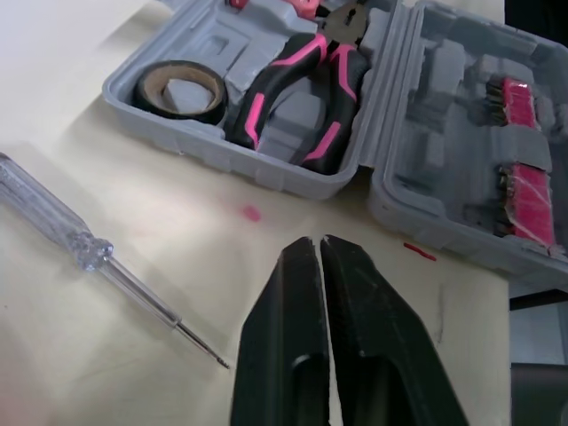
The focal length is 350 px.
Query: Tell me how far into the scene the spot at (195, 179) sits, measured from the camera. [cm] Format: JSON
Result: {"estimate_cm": 15.5}
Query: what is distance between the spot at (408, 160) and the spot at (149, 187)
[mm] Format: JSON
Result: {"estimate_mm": 124}
